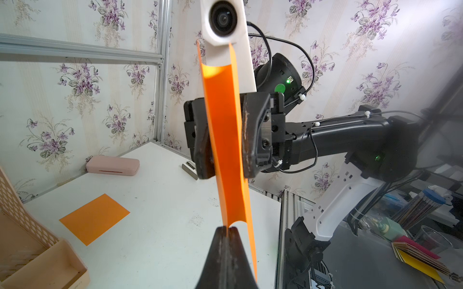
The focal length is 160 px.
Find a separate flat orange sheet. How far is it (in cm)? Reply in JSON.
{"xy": [94, 218], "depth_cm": 46.3}
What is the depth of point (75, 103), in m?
0.53
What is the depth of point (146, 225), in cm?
48.4
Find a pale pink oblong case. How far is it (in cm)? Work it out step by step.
Location: (112, 169)
Edges: (112, 174), (113, 156)
Span in the image = sqrt((113 - 112)^2 + (174 - 156)^2) = 18 px
True span: about 7.1 cm
Distance = focal length * true span / span in the image = 160 * 7.1 / 18 = 63.1 cm
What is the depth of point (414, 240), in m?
0.68
